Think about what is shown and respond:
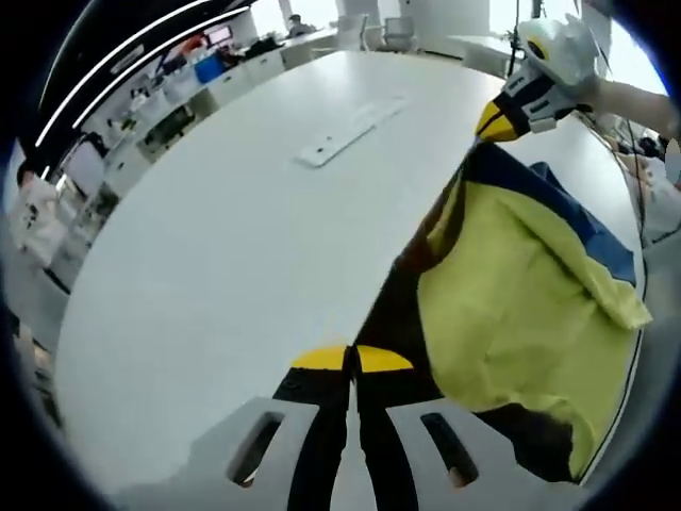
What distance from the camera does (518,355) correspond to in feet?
0.427

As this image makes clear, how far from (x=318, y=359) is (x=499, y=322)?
0.492ft

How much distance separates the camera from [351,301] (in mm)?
194

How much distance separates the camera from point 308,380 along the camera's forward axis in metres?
0.075

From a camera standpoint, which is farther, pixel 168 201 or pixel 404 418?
pixel 168 201

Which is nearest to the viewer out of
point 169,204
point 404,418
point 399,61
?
point 404,418

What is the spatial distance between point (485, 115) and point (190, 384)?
17.25 inches

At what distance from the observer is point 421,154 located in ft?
0.914

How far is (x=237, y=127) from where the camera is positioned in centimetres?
43.4

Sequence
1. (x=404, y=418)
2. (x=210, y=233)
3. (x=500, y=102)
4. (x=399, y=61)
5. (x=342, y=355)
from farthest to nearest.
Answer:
(x=399, y=61) > (x=210, y=233) > (x=500, y=102) > (x=342, y=355) > (x=404, y=418)

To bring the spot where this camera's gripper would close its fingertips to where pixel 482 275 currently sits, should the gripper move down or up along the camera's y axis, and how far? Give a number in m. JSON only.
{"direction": "up", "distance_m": 0.028}

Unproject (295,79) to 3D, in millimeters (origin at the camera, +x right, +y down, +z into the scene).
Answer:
(-178, -562, 576)

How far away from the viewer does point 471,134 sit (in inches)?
11.64

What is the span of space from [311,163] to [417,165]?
146 mm

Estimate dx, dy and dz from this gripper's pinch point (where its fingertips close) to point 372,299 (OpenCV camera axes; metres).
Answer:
(0.023, -0.007, 0.067)

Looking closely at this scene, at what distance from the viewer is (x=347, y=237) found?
227mm

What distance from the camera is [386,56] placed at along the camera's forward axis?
61.9cm

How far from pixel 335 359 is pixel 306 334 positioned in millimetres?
99

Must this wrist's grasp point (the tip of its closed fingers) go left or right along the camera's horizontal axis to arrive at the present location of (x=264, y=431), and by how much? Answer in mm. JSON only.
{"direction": "left", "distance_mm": 22}

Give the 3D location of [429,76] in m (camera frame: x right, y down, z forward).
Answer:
(0.223, -0.482, 0.461)

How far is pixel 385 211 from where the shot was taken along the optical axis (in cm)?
23.8

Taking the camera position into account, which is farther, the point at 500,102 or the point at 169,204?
the point at 169,204

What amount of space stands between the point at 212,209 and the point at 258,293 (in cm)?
17.4

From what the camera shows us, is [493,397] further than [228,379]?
No

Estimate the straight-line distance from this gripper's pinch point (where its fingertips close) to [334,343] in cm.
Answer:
6.0

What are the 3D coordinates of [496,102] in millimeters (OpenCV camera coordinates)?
(163, -162, 169)

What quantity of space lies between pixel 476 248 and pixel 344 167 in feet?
0.627
